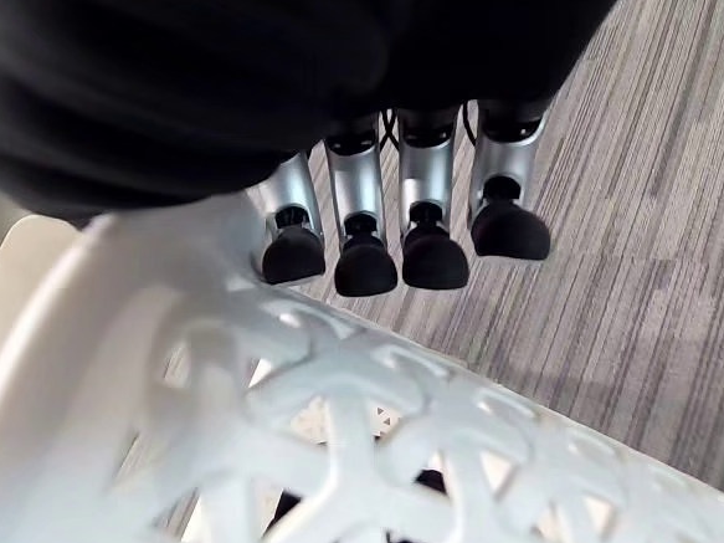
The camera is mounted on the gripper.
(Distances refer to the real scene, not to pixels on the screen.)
Can you estimate how far the point at column 11, row 380 is from the point at column 443, row 505? 8.7 centimeters
distance from camera to the point at column 87, row 163? 5.7 centimeters
Estimate the distance from the camera to the point at column 525, row 111. 10.1 centimeters
